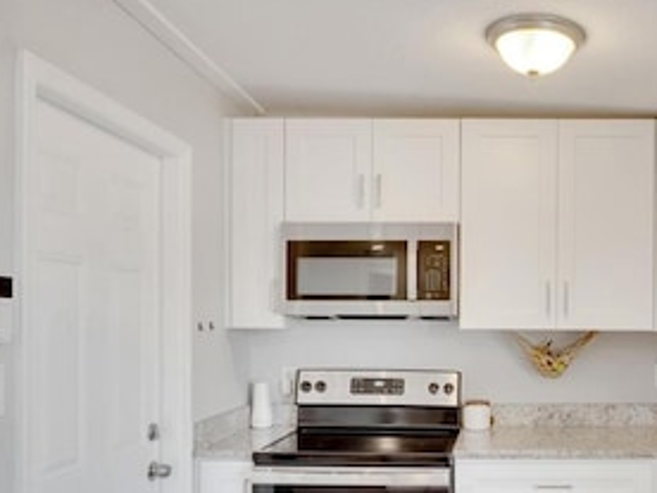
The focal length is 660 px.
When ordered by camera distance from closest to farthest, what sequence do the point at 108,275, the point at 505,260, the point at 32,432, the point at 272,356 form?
1. the point at 32,432
2. the point at 108,275
3. the point at 505,260
4. the point at 272,356

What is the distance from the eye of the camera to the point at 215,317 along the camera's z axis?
2.99 meters

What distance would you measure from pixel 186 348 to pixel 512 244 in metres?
1.38

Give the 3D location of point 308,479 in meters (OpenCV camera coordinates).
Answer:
(-0.07, 0.90, 2.52)

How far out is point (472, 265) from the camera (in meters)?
2.84

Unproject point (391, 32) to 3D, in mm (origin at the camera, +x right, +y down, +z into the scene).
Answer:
(234, -698, 2314)

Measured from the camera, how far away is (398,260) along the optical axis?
114 inches

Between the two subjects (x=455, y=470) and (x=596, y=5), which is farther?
(x=455, y=470)

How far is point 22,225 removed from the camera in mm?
1909

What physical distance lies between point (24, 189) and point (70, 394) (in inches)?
23.9

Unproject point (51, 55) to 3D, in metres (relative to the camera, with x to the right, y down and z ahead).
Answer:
(-0.68, -0.48, 2.07)

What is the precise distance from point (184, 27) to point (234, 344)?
1.37m

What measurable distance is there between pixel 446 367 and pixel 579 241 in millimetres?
901

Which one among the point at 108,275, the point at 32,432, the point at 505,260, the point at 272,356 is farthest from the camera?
the point at 272,356

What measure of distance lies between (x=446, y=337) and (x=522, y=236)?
2.16 feet

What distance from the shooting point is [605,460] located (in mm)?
2324

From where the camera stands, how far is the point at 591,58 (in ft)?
7.62

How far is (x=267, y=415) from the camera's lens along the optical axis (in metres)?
3.19

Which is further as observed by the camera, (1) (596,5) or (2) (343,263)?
(2) (343,263)

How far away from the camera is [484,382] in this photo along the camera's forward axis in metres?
3.08

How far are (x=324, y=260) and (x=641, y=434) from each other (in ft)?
5.35

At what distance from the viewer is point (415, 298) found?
2.85m

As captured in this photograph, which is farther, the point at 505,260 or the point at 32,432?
the point at 505,260
